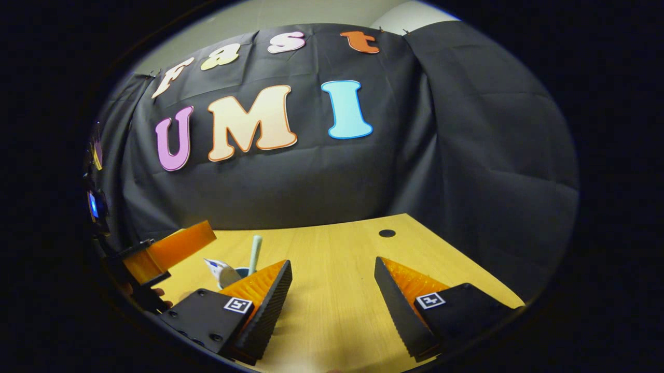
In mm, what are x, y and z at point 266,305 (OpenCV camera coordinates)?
(-38, 75, 68)

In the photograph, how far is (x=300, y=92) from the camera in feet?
1.744

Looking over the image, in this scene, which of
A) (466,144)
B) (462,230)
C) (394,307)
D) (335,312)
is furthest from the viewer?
(462,230)

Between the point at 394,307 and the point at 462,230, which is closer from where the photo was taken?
the point at 394,307

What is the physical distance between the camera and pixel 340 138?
0.571 m

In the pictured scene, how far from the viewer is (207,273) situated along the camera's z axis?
28.2 cm

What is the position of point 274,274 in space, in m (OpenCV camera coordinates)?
(-0.045, 0.074, 0.109)

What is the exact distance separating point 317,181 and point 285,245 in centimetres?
27.8

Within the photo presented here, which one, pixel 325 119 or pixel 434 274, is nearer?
pixel 434 274

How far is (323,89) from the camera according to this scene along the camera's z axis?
53.2cm

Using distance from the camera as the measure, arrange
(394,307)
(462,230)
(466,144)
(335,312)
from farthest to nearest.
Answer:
(462,230)
(466,144)
(335,312)
(394,307)

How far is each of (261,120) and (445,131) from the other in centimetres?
72.2

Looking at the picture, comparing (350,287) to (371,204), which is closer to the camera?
(350,287)

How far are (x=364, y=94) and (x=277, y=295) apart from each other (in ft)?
2.279

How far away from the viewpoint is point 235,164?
55.0 cm

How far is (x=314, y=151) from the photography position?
0.577 meters

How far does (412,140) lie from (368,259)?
0.518 metres

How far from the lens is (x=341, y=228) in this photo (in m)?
0.547

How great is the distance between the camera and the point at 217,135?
51.4cm

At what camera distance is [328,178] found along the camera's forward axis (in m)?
0.595

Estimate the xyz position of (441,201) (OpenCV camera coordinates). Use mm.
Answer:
(469, 50, 609)

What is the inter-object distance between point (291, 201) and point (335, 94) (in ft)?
1.621

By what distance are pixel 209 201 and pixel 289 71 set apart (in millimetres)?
705
